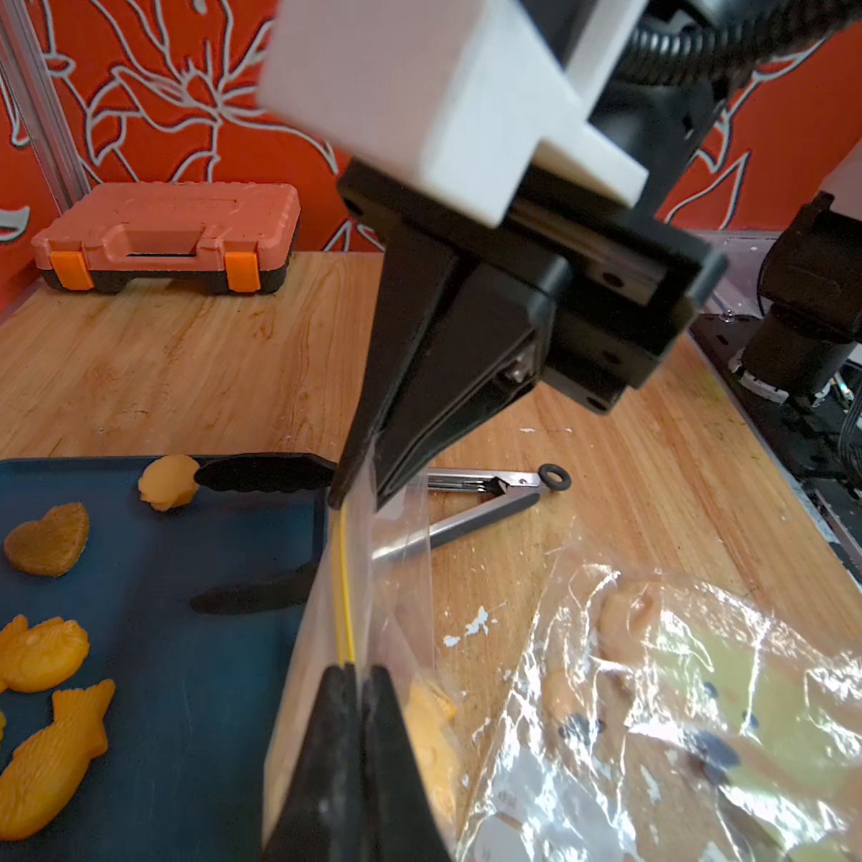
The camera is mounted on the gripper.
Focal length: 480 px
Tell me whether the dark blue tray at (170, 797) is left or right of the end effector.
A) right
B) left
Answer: B)
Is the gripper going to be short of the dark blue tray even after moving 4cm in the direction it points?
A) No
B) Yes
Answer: B)
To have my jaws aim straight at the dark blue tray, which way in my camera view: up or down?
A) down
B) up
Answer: A)
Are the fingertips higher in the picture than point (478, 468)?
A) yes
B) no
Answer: B)
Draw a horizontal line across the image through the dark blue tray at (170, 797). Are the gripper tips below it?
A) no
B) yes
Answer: A)
